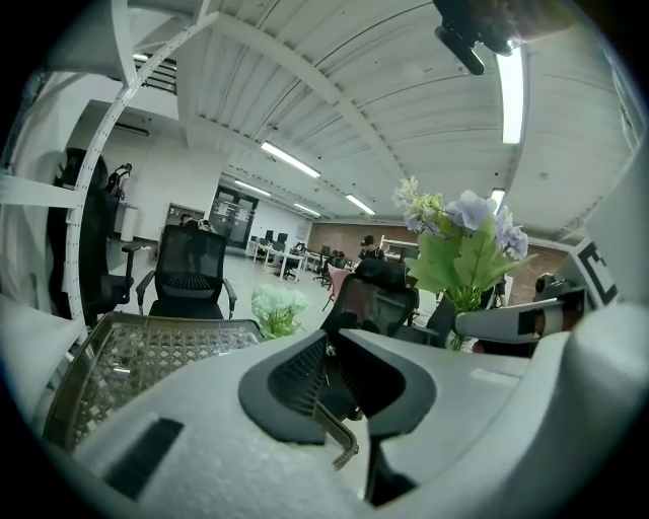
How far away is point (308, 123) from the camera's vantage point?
175.3 cm

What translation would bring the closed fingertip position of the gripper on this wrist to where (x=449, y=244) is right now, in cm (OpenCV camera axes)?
(13.7, -7.0, 4.5)

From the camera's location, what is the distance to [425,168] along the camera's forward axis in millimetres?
2039

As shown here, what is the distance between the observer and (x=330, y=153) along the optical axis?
2384 mm

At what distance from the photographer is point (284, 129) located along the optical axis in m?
1.950

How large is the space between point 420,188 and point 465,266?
333.0 cm

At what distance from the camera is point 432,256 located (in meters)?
0.171

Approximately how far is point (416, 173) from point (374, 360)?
307.0 centimetres

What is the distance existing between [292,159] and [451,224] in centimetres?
275.0

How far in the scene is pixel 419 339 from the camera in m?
1.078

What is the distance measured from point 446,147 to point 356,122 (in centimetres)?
122.4

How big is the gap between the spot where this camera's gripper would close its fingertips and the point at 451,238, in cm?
16.4

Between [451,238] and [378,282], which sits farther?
[378,282]

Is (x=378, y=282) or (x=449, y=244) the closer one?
(x=449, y=244)

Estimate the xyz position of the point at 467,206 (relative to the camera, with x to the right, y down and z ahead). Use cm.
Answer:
(15.4, -5.8, 13.0)

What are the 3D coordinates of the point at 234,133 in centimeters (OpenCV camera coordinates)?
(-173.2, -233.3, 211.3)

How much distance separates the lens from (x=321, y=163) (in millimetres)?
2757

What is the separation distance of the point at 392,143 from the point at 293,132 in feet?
4.990

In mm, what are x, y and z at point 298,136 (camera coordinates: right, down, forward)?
(-478, -1987, 2079)

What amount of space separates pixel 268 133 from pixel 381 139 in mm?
1856

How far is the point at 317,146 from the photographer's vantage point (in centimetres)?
225.1

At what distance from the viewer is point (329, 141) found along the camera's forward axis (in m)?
2.074
